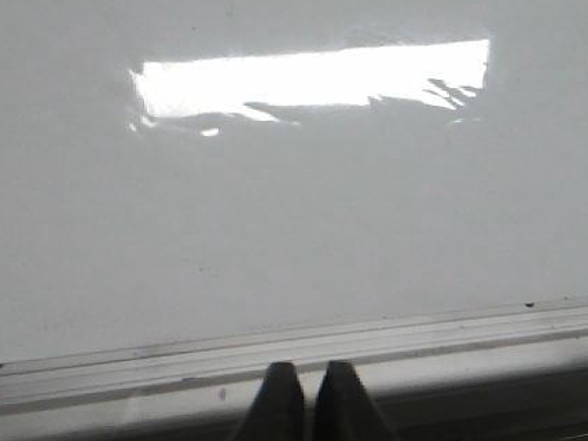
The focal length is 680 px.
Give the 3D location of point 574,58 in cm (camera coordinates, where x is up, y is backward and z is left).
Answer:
(5.4, -22.6, -9.4)

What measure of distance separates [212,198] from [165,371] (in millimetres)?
50

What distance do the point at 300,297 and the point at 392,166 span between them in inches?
1.96

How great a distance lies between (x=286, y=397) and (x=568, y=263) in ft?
0.46

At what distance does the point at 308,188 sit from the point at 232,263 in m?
0.03

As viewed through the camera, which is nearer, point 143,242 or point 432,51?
point 143,242

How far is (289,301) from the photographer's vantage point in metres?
0.18

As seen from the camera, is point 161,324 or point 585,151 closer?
point 161,324

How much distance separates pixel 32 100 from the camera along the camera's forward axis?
0.19m

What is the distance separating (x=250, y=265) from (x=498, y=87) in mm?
100

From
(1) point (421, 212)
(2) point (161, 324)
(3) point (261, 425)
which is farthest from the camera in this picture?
(1) point (421, 212)

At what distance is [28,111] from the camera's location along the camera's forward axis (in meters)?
0.19

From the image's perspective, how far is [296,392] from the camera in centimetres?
9.9

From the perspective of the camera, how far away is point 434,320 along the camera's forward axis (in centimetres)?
19.2

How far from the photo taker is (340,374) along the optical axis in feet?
0.35

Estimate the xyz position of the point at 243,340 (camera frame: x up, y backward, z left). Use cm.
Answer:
(-3.1, -17.7, 1.3)

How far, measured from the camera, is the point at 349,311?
18.8 centimetres

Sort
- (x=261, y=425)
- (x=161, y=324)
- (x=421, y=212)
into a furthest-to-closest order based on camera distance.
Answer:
(x=421, y=212) → (x=161, y=324) → (x=261, y=425)

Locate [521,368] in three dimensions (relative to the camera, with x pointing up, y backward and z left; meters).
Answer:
(-0.040, -0.183, -0.062)

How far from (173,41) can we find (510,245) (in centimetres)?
11.8

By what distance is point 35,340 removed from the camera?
17.0cm

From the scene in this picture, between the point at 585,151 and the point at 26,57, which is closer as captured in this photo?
the point at 26,57

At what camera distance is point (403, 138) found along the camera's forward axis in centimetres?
20.7
